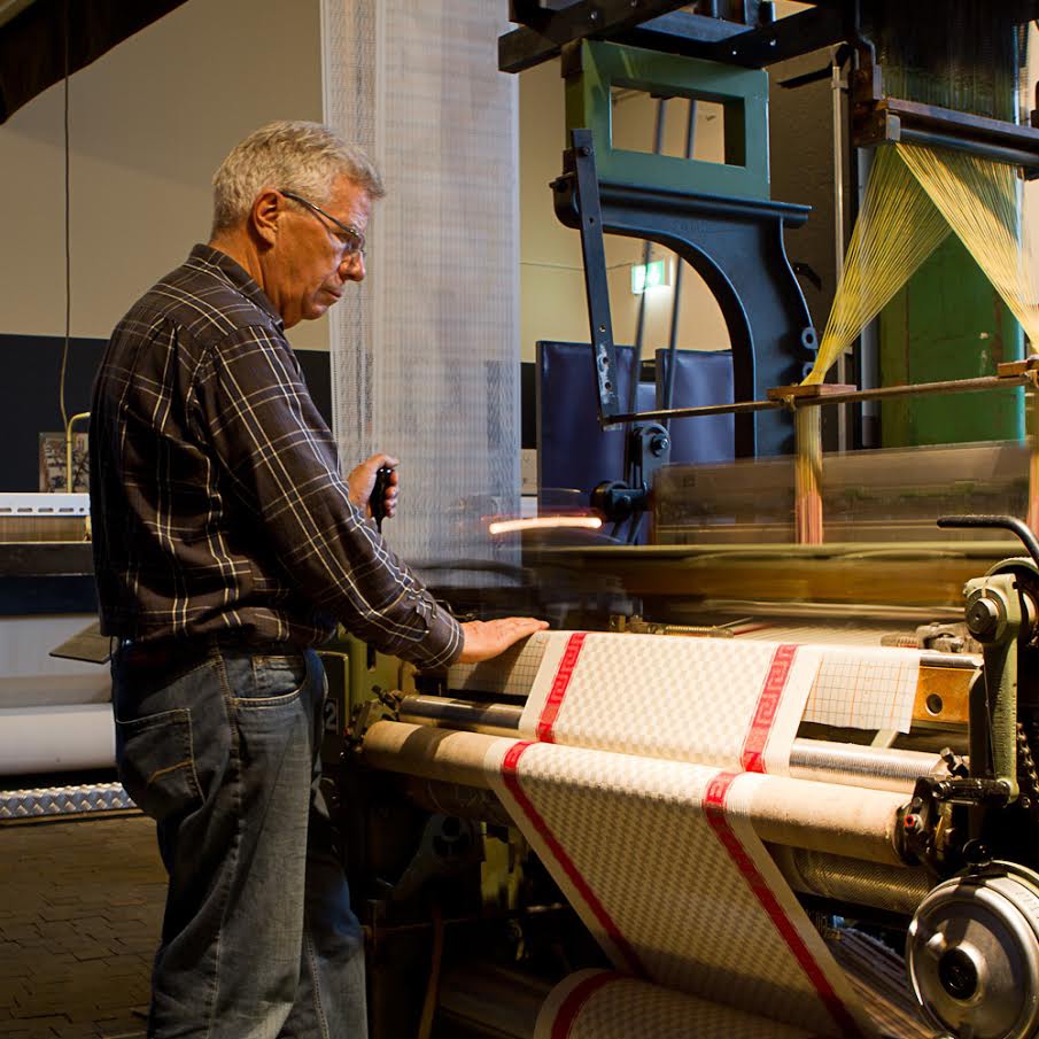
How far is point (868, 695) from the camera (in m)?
1.451
